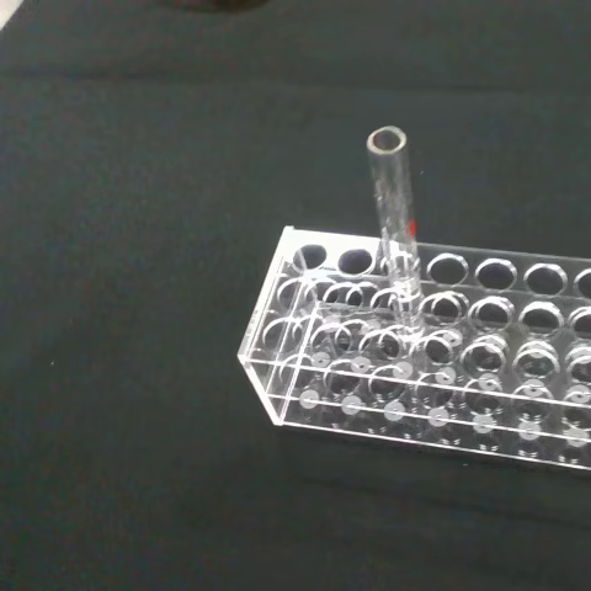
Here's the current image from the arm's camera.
What depth does the camera see the test tube at? [metres] A rough figure will do.
0.32 m.
